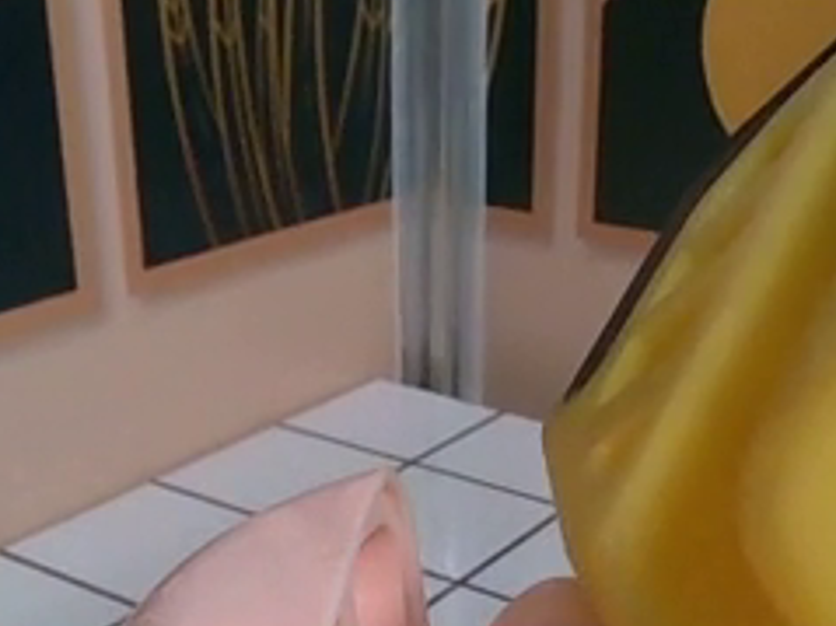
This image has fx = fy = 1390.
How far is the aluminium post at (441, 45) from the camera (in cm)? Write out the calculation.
Real size ≈ 5.7 cm
Edges: (394, 44), (488, 46)
Apparent size = √((488 - 394)² + (46 - 44)²) = 94 px
Depth = focal length · real size / apparent size = 1390 · 5.7 / 94 = 84.3 cm
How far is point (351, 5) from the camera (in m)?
0.782
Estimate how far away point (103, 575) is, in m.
0.637
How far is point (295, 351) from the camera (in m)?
0.812
